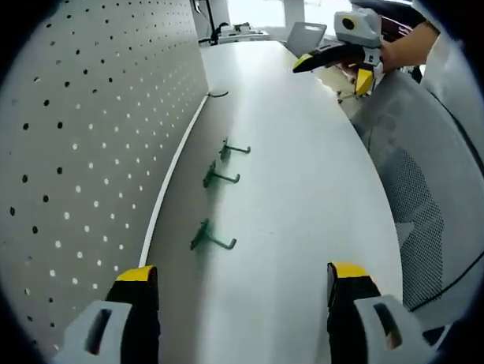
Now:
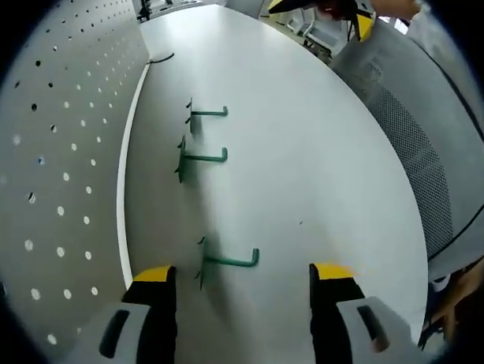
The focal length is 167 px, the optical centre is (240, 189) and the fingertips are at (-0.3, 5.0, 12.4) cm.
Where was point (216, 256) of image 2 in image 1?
[209, 234]
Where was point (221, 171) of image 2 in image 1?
[231, 188]
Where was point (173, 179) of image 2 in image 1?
[201, 184]
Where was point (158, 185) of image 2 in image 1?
[190, 185]
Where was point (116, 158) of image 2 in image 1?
[162, 174]
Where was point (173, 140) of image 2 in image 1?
[208, 161]
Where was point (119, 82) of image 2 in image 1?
[173, 106]
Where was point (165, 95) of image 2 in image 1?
[212, 130]
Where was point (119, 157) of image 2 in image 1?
[166, 173]
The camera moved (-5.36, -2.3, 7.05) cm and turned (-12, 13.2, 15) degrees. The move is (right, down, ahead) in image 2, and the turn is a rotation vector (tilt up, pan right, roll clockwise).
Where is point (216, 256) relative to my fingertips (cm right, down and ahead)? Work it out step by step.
Same point in image 1: (209, 234)
Lens distortion: small
Corrected for the turn = (209, 234) rotated by (12, -13.2, -15) degrees = (178, 212)
Disparity in y = 212 - 256 = -44 px
Pixels from centre = 212 - 189 = 23 px
Depth = (focal length · move down - pixels from centre · move ahead) / disparity = (167 · (-2.3) - 23 · 7.05) / (-44) = (-384.1 - 162.15) / (-44) = -546.25 / (-44) = 12.4 cm
Right of the camera ≈ -1.9 cm
Down from the camera ≈ 5.3 cm
Offset = (right, down, depth) - fingertips = (-1.9, 5.3, 12.4) - (-0.3, 5.0, 12.4) = (-1.6, 0.3, 0.0) cm
Between the fingers? yes
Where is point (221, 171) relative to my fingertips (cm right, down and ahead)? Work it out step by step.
Same point in image 1: (231, 188)
Lens distortion: small
Corrected for the turn = (231, 188) rotated by (12, -13.2, -15) degrees = (186, 160)
Disparity in x = 186 - 221 = -35 px
Pixels from centre = 186 - 240 = -54 px
Depth = (focal length · move right - pixels from centre · move ahead) / disparity = (167 · (-5.36) - (-54) · 7.05) / (-35) = (-895.12 - (-380.7)) / (-35) = -514.42 / (-35) = 14.7 cm
Right of the camera = (x - centre x) · depth / focal length = (221 - 240) · 14.7 / 167 = -1.7 cm
Down from the camera = (y - centre y) · depth / focal length = (171 - 189) · 14.7 / 167 = -1.6 cm
Offset = (right, down, depth) - fingertips = (-1.7, -1.6, 14.7) - (-0.3, 5.0, 12.4) = (-1.4, -6.6, 2.3) cm
Between the fingers? no
